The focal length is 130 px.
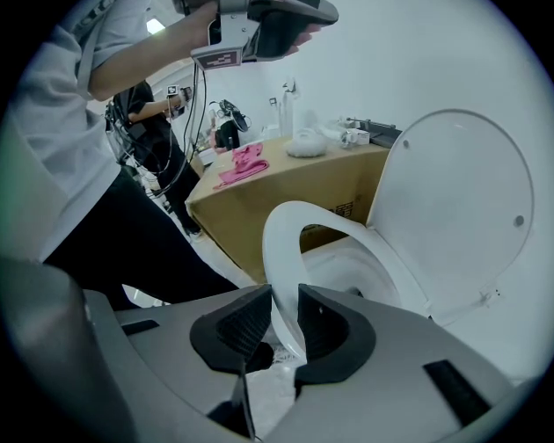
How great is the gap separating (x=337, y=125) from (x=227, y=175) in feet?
1.887

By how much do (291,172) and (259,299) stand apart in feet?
1.101

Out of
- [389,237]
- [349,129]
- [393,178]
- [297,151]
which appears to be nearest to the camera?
[393,178]

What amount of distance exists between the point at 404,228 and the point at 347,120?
0.560 meters

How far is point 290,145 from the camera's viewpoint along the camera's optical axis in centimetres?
43.1

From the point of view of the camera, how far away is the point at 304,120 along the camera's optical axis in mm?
1157

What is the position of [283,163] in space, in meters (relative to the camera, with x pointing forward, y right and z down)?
(0.400, 0.020, -0.186)

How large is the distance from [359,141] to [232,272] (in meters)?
1.128

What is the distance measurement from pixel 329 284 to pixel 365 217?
0.337m

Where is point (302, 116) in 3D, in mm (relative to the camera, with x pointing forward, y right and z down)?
(1174, 256, -1113)

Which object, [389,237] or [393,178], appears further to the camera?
[389,237]

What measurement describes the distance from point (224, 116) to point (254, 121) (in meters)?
0.802

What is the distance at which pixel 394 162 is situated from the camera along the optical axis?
24.8 cm

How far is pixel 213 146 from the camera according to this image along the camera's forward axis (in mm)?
2745

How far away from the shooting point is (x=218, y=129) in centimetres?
228.3

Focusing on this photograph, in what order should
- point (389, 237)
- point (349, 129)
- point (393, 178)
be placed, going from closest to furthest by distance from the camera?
1. point (393, 178)
2. point (389, 237)
3. point (349, 129)

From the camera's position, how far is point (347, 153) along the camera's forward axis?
1.202ft

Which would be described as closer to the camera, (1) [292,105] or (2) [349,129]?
(2) [349,129]

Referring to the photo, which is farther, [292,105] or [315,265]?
[292,105]

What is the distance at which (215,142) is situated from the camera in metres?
2.676

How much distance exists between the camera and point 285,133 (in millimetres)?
1057

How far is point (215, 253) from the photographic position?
1.171 meters

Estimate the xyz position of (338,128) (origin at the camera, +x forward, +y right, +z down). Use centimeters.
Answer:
(51.8, 28.6, -44.1)
